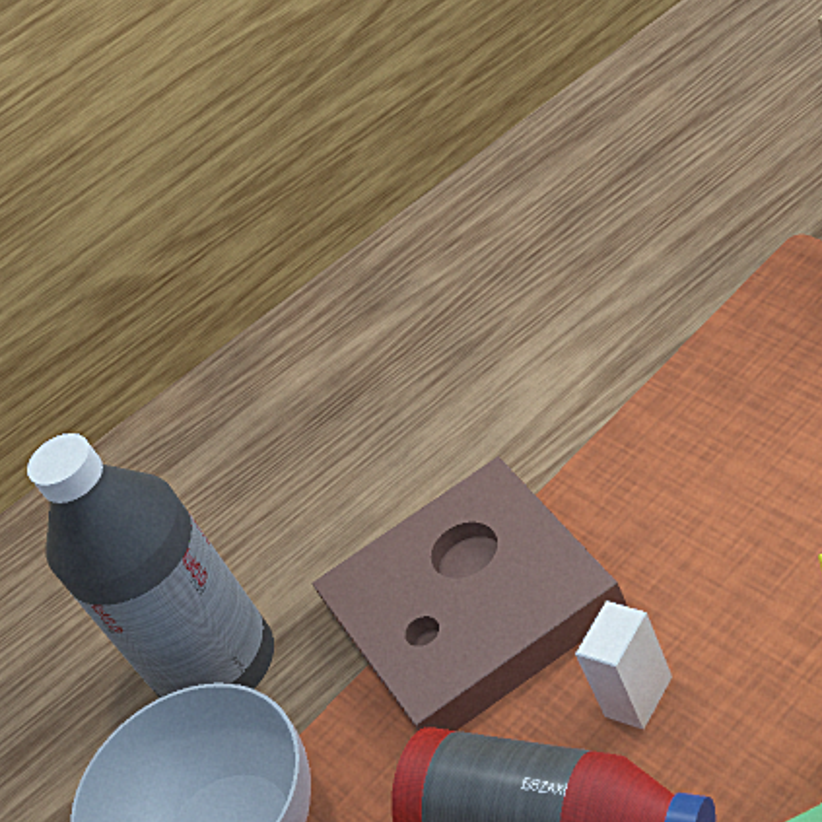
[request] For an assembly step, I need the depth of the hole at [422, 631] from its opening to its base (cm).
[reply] 1.2
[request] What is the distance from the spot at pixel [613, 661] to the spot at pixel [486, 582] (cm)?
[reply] 11.4
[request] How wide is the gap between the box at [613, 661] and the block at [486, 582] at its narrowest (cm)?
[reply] 3.0
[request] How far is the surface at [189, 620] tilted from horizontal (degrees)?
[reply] 90
